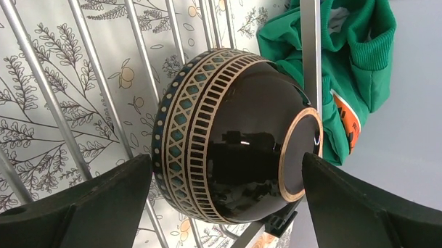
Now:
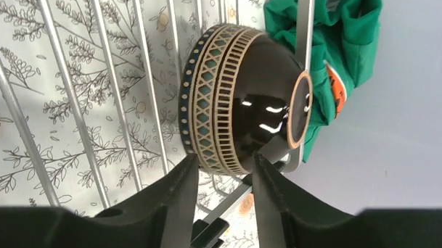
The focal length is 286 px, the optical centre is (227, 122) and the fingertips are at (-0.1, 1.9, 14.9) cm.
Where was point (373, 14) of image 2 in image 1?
[386, 36]
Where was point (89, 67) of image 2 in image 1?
[28, 151]
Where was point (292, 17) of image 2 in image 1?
[291, 43]
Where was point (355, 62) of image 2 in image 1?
[368, 88]
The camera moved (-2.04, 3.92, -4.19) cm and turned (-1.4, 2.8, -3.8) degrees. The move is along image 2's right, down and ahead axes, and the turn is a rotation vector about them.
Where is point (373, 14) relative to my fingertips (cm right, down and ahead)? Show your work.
Same point in image 1: (386, 36)
Lens distortion: small
With the camera's turn undone = (386, 36) rotated by (1.4, -2.8, 3.8) degrees = (375, 41)
Disparity in y = 41 - 14 = 27 px
Pixels from centre = 41 - 122 = -81 px
Depth = (focal length · move down - pixels from centre · move ahead) / disparity = (286 · 3.92 - (-81) · (-4.19)) / 27 = (1121.12 - 339.39) / 27 = 781.73 / 27 = 29.0 cm
Right of the camera ≈ 15.0 cm
Down from the camera ≈ -11.1 cm
Offset = (right, down, depth) - fingertips = (15.0, -11.1, 29.0) - (-0.1, 1.9, 14.9) = (15.1, -13.0, 14.1) cm
Would the fingertips close on that exact spot? no
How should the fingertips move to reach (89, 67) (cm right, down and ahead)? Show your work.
Same point in image 1: (28, 151)
Lens distortion: small
With the camera's turn undone = (28, 151) rotated by (1.4, -2.8, 3.8) degrees = (6, 131)
Disparity in x = 6 - 89 = -83 px
Pixels from centre = 6 - 227 = -221 px
Depth = (focal length · move right - pixels from centre · move ahead) / disparity = (286 · (-2.04) - (-221) · (-4.19)) / (-83) = (-583.44 - 925.99) / (-83) = -1509.43 / (-83) = 18.2 cm
Right of the camera ≈ -8.9 cm
Down from the camera ≈ -3.6 cm
Offset = (right, down, depth) - fingertips = (-8.9, -3.6, 18.2) - (-0.1, 1.9, 14.9) = (-8.8, -5.5, 3.3) cm
Would the fingertips close on that exact spot? no
